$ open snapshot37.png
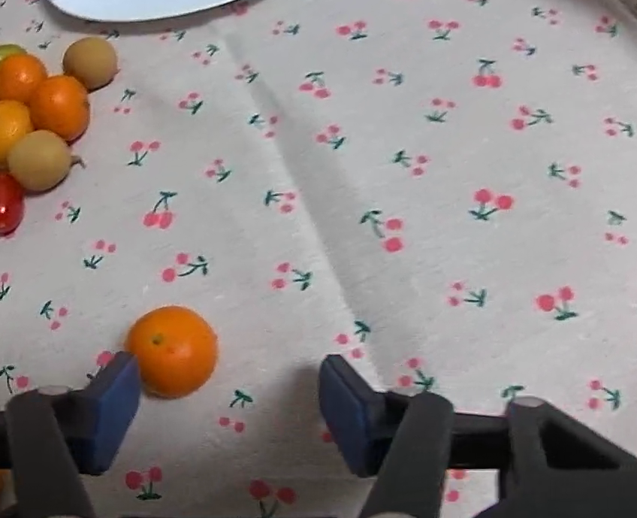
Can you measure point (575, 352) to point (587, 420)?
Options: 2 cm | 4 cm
2 cm
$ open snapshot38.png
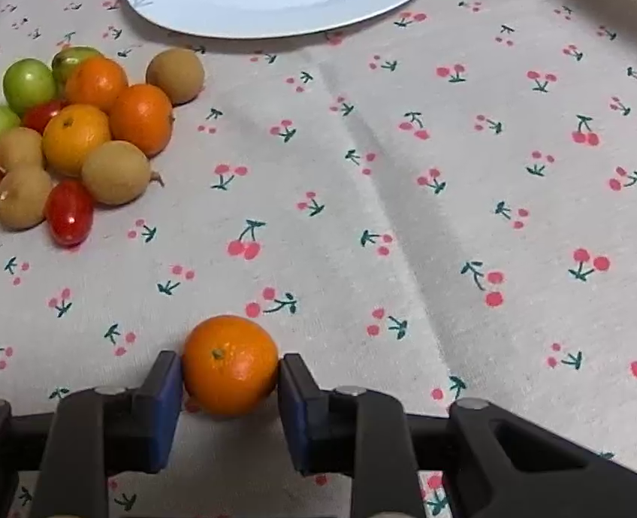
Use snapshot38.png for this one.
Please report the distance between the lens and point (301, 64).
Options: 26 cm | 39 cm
26 cm
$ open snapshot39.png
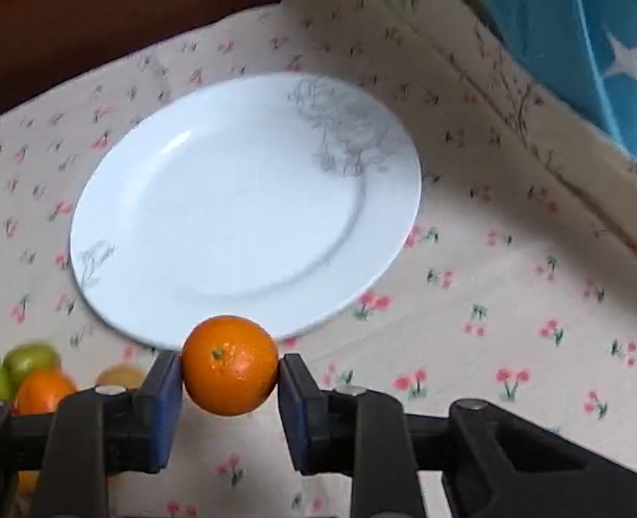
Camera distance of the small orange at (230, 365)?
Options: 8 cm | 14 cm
14 cm
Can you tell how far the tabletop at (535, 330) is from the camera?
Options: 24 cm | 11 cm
24 cm
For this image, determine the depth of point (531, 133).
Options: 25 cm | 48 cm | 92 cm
25 cm
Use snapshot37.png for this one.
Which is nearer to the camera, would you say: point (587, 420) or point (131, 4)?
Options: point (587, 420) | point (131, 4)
point (587, 420)
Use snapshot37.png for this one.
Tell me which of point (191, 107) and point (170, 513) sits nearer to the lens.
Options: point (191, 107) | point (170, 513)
point (170, 513)
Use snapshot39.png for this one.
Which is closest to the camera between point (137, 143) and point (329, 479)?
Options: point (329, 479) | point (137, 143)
point (329, 479)
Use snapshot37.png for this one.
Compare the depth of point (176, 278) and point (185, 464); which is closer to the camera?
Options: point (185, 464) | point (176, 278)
point (185, 464)
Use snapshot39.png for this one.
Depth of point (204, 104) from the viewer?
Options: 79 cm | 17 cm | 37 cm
37 cm
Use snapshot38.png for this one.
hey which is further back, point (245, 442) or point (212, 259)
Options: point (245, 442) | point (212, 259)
point (212, 259)
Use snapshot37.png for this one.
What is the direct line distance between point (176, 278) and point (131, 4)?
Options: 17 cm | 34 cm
17 cm
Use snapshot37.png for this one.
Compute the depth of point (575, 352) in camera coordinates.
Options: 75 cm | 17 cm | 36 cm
17 cm
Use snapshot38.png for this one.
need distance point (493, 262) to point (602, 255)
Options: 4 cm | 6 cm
4 cm
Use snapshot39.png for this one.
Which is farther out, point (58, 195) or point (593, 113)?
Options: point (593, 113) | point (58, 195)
point (58, 195)
